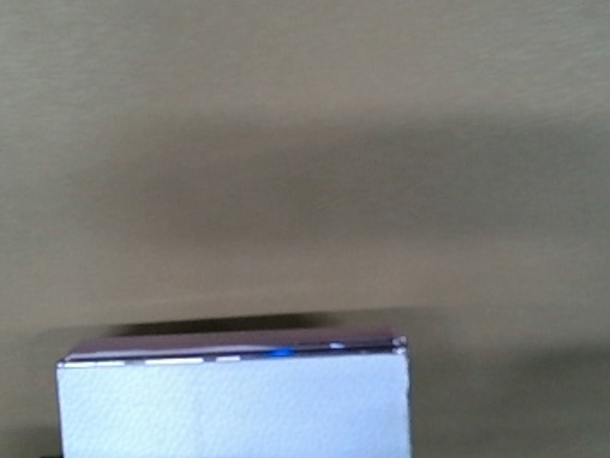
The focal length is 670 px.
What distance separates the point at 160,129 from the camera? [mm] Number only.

157

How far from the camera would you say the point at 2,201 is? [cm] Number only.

15.5

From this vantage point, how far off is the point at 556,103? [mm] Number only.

167

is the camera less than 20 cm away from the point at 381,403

yes

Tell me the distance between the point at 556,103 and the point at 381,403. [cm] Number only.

8.8

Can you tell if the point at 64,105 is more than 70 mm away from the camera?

yes

